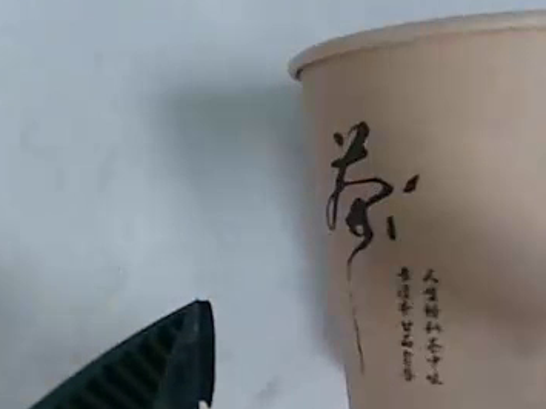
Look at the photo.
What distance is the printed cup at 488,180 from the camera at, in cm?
About 12.9 cm.
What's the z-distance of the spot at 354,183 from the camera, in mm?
The spot at 354,183 sits about 142 mm away.
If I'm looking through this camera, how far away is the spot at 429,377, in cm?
Around 13.8 cm.
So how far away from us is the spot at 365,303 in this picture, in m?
The camera is 0.146 m from the spot at 365,303.
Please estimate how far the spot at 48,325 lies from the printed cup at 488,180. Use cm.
Around 11.9 cm.
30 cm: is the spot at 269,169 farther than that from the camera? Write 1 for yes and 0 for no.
0
